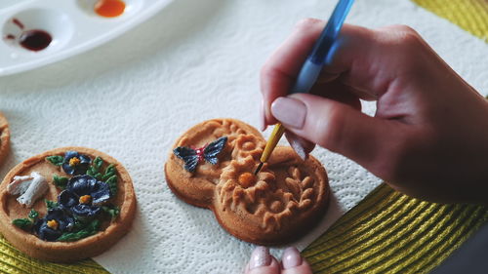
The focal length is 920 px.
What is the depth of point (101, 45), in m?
0.507
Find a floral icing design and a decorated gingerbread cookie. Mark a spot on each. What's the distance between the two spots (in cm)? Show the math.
Floral icing design: pixel (76, 200), depth ≈ 43.3 cm
Decorated gingerbread cookie: pixel (241, 191), depth ≈ 43.4 cm
Difference in the image plane ≈ 7.8 cm
Depth difference = 43.4 - 43.3 = 0.1 cm
Total distance = sqrt(difference in the image plane^2 + depth difference^2) = sqrt(7.8^2 + 0.1^2) = 7.8 cm
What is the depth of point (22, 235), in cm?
42.4
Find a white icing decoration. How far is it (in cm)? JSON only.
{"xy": [28, 188], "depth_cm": 43.5}
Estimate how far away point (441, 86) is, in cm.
40.4
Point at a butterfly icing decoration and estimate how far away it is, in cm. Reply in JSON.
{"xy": [200, 153], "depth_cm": 45.1}
